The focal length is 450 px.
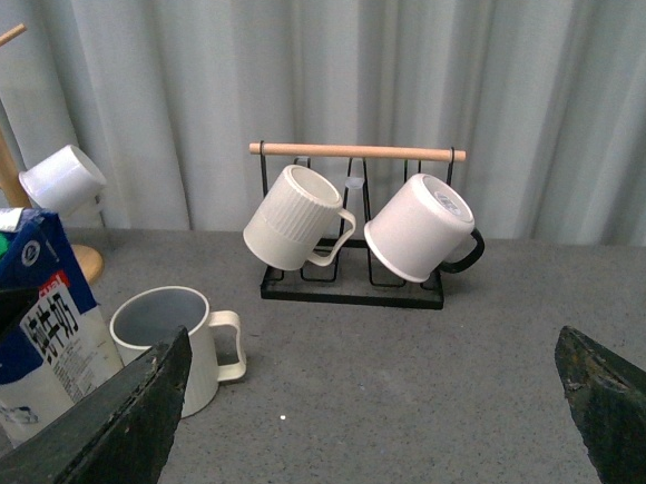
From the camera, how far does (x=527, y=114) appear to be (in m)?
0.592

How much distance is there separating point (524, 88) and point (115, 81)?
0.538 m

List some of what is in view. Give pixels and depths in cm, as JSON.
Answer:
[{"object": "white cup", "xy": [64, 180], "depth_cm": 52.8}]

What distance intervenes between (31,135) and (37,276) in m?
0.412

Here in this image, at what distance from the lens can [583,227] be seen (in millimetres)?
668

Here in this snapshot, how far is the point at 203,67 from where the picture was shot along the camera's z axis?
1.913ft

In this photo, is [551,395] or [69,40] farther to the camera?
[69,40]

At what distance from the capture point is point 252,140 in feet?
2.033

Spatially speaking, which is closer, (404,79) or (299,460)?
(299,460)

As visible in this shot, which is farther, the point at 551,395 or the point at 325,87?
the point at 325,87

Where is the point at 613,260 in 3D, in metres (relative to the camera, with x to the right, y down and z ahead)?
(0.418, 0.027, 0.629)

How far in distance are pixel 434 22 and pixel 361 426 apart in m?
0.476

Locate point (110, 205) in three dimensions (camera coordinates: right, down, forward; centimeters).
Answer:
(-33.4, -5.8, 69.8)

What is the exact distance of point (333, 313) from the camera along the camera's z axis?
0.537 m

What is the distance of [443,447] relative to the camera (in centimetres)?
38.3

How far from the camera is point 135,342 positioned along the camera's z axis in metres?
0.407

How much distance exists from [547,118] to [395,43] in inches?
8.92

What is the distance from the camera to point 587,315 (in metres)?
0.526
